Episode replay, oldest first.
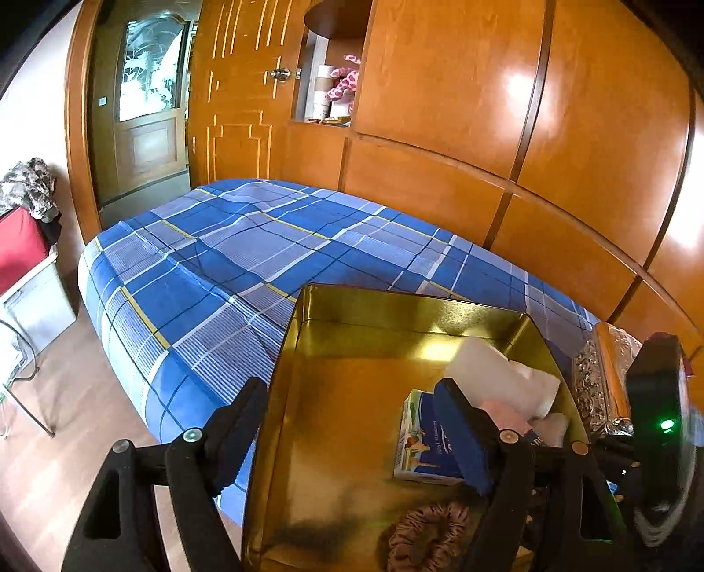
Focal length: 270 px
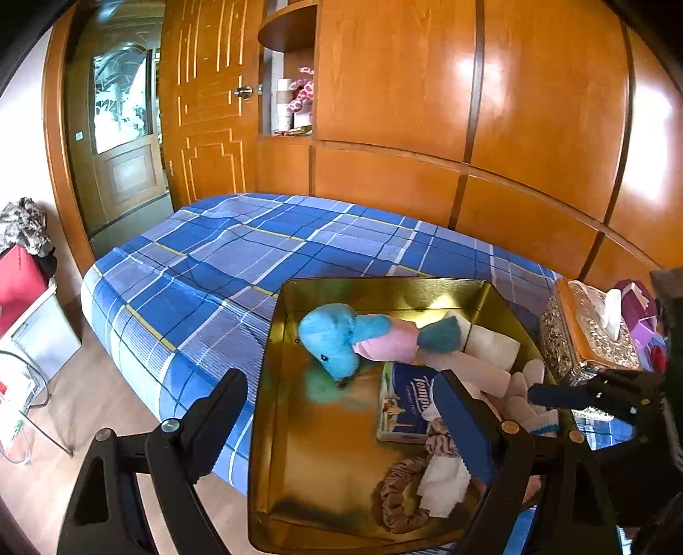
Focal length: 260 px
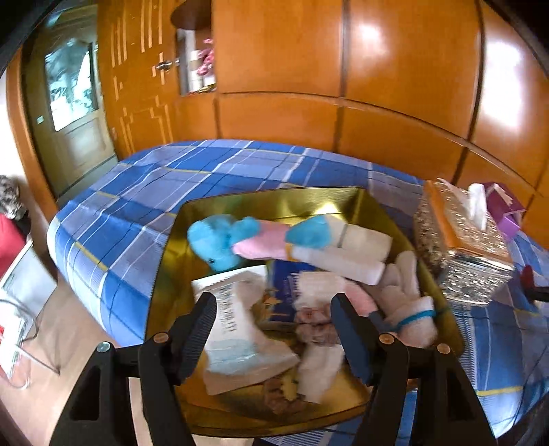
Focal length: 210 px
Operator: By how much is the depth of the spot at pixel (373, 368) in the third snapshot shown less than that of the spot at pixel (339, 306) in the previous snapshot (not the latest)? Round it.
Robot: 19 cm
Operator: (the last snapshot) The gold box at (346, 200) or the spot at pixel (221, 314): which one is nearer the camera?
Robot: the spot at pixel (221, 314)
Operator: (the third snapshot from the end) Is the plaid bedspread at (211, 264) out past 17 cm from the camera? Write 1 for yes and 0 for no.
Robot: 1
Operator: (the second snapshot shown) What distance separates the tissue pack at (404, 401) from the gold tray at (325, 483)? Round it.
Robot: approximately 10 cm
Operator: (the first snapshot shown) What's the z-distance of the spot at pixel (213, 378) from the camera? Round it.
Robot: approximately 23 cm
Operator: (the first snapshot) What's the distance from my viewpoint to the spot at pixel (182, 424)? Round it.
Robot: approximately 20 cm
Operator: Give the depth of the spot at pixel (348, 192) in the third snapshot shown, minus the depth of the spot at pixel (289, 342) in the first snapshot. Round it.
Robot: 8 cm
